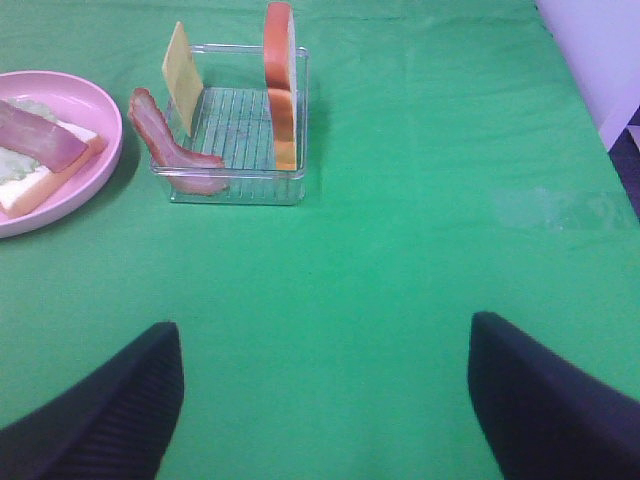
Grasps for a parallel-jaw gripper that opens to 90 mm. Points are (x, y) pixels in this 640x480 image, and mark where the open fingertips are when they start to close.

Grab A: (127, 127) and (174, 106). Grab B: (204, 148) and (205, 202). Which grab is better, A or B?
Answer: B

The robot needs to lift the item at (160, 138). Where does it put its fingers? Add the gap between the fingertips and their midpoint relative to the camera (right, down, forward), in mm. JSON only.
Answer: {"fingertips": [[213, 149], [213, 201]], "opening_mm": 67, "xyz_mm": [-100, -45, 467]}

